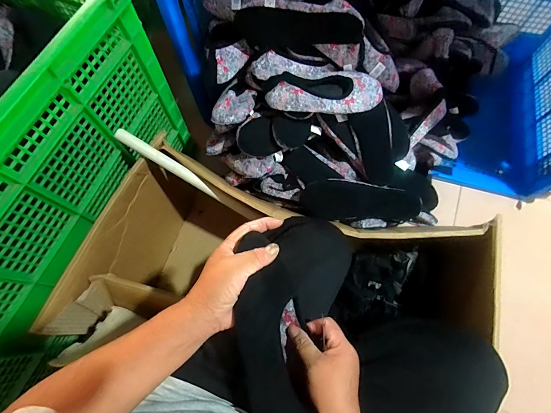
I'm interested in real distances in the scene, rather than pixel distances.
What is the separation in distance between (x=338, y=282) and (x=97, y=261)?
475mm

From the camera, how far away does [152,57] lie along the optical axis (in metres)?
0.649

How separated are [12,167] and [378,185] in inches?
26.28

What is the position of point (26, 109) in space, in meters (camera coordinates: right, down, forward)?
(-0.349, -0.135, 0.431)

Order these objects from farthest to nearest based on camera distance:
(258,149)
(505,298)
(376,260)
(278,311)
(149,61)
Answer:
(505,298)
(258,149)
(376,260)
(149,61)
(278,311)

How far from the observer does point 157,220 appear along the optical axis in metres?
0.767

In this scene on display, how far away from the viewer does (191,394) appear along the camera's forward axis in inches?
14.76

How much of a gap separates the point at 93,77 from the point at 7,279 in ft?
1.204

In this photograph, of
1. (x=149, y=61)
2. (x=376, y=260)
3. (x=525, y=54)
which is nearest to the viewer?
(x=149, y=61)

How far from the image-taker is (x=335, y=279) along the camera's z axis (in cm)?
47.5

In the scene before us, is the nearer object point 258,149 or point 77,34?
point 77,34

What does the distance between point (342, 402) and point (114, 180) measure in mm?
599

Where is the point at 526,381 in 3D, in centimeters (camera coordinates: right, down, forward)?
(95.9, 66.9, 117.5)

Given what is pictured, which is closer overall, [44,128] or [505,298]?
[44,128]

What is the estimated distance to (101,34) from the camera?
505 millimetres

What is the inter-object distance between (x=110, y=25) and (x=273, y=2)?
1.007 feet

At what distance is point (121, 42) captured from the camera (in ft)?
1.828

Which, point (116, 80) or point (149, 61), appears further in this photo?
point (149, 61)

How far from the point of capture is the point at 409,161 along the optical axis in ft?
2.684

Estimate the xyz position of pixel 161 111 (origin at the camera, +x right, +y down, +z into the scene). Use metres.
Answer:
(-0.277, -0.231, 0.751)

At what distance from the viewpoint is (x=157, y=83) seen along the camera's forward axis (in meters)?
0.694

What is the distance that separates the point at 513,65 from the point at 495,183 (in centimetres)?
46.0

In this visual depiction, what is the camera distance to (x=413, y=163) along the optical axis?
82.1cm
